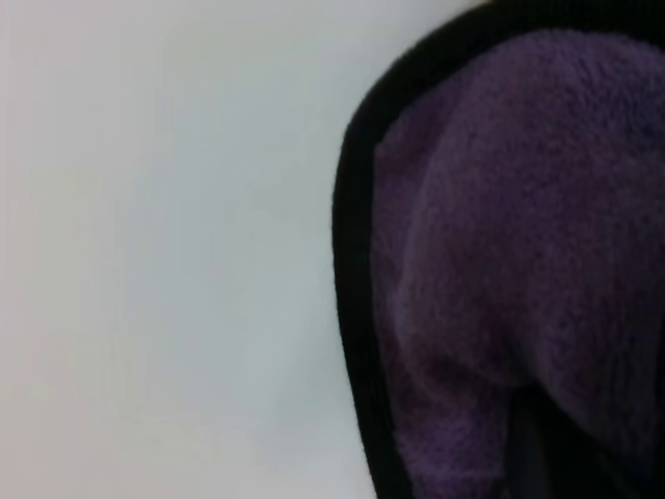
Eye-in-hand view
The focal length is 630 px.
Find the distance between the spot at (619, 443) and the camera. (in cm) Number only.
11.5
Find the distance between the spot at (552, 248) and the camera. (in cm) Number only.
12.1
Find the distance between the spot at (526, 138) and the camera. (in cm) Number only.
12.6
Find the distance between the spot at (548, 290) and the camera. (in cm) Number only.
12.0
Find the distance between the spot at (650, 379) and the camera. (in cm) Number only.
11.2
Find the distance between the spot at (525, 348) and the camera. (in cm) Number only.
12.5
